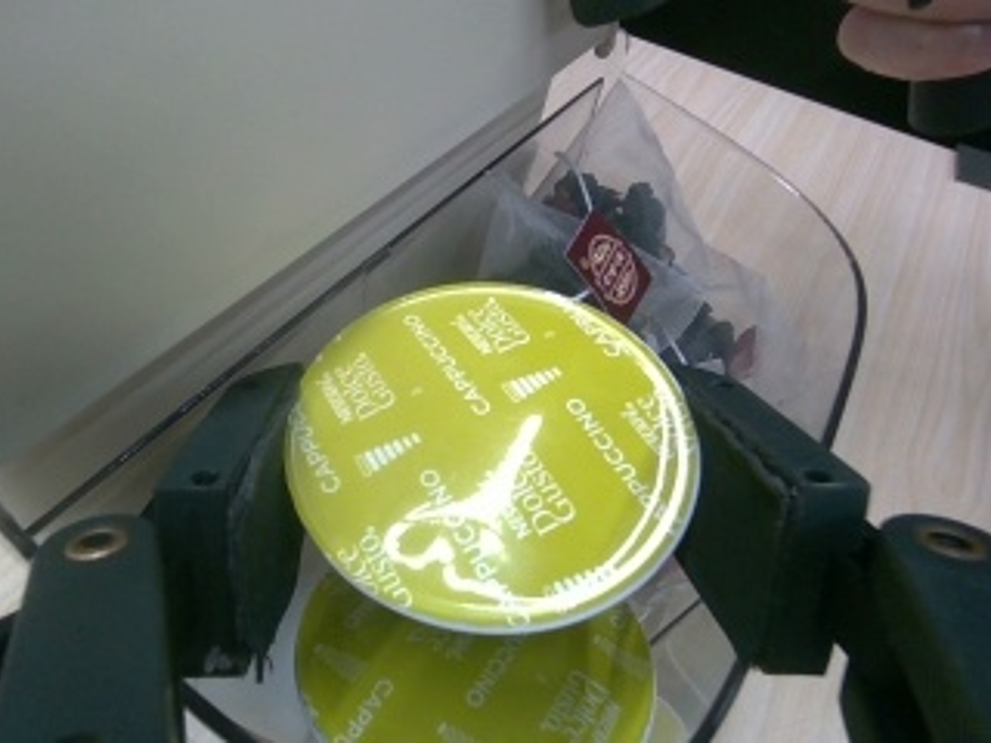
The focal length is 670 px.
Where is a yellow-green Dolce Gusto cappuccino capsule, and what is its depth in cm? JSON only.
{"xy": [493, 441], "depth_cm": 7.8}
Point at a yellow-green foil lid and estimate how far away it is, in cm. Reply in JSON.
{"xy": [404, 679], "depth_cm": 9.5}
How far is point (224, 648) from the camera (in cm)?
7.2
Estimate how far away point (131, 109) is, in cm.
6.8
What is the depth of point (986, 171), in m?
0.383
